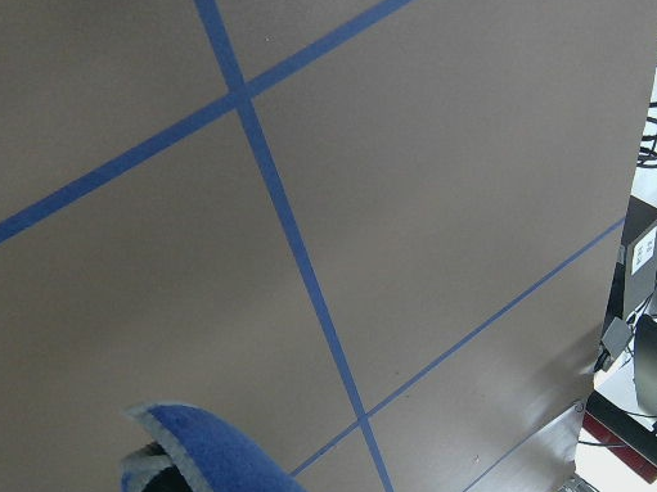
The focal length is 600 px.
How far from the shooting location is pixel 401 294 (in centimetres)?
53.4

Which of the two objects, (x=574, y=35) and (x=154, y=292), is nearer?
(x=154, y=292)

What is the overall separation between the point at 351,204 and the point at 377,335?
0.161 m

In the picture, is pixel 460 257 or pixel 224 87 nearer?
pixel 224 87

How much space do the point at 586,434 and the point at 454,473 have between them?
1.595ft

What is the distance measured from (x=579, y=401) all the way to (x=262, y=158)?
0.882m

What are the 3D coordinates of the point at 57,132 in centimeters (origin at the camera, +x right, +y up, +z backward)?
(-12.9, 5.4, -28.4)

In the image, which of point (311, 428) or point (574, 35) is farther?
point (311, 428)

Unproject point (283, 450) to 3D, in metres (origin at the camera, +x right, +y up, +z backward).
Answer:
(-0.042, -0.192, -0.556)

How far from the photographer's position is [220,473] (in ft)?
0.596

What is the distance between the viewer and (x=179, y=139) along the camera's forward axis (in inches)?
12.75

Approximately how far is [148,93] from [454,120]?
0.238 meters

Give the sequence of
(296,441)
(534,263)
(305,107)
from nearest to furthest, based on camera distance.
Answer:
(305,107), (296,441), (534,263)

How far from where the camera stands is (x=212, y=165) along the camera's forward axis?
0.345 m

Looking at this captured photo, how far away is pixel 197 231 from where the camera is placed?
363mm

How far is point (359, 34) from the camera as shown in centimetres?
35.8

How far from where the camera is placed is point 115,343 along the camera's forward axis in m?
0.371

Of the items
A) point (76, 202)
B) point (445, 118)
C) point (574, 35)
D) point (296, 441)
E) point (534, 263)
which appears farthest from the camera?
point (534, 263)

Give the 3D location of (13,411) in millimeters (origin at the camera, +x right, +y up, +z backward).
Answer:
(-189, -99, -351)

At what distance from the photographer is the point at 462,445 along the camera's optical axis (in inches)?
32.39

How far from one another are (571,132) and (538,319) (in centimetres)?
27.2

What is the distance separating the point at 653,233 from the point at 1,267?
0.906m

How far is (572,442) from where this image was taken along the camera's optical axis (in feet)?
3.830
